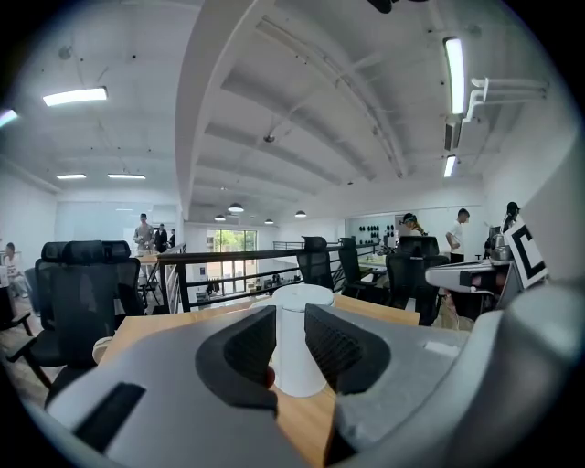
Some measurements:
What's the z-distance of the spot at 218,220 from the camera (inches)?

It's 228.4 in away.

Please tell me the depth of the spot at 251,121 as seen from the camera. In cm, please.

Depth: 252.9 cm.

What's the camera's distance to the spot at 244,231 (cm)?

Depth: 628.0 cm.

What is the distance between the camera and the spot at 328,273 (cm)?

That's 156.0 cm.

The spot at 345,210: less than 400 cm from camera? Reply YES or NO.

NO.

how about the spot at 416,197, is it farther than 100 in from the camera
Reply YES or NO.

YES.

